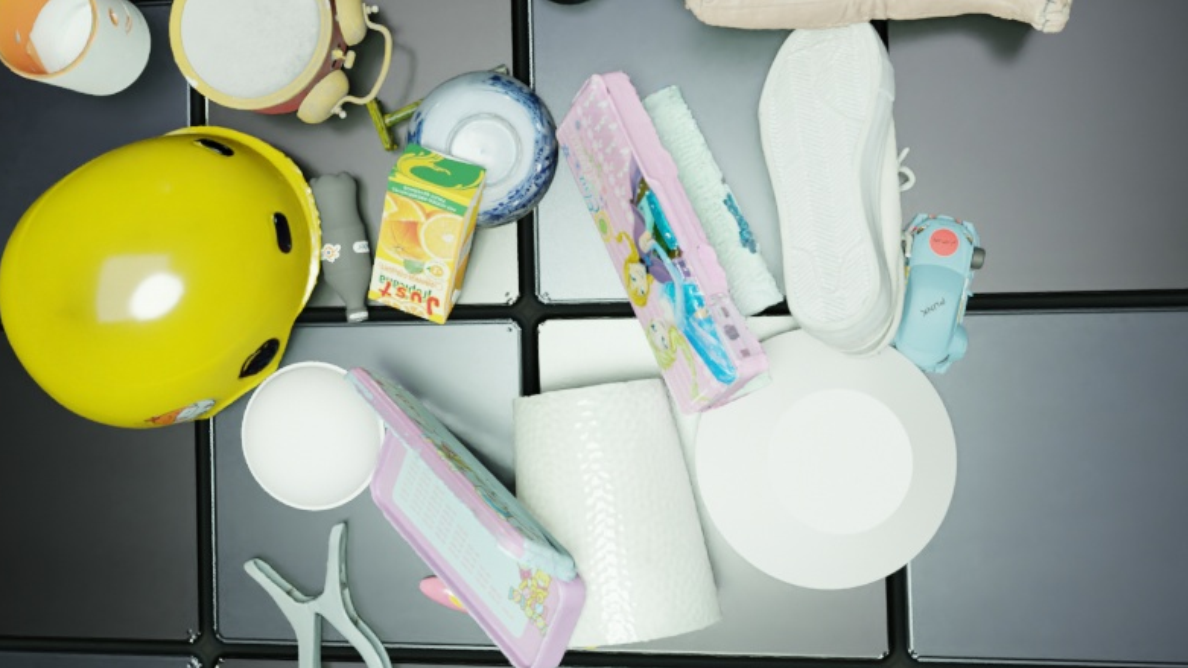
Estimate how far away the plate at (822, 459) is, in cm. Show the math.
Edges: (689, 456), (956, 456)
Actual span ≈ 17.6 cm
Span in pixels = 956 − 689 = 267 px
Focal length ≈ 1400 px
Distance = focal length × actual span / span in pixels = 1400 × 17.6 / 267 = 92.3 cm
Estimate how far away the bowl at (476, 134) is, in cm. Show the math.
Edges: (436, 85), (537, 204)
Actual span ≈ 11.0 cm
Span in pixels = √((537 − 436)² + (204 − 85)²) = 156 px
Distance = focal length × actual span / span in pixels = 1400 × 11.0 / 156 = 98.7 cm
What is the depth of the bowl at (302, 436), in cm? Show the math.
Edges: (311, 361), (311, 511)
Actual span ≈ 11.0 cm
Span in pixels = 511 − 361 = 150 px
Distance = focal length × actual span / span in pixels = 1400 × 11.0 / 150 = 102.7 cm
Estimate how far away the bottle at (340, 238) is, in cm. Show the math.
Edges: (335, 173), (354, 322)
Actual span ≈ 11.0 cm
Span in pixels = √((354 − 335)² + (322 − 173)²) = 150 px
Distance = focal length × actual span / span in pixels = 1400 × 11.0 / 150 = 102.7 cm
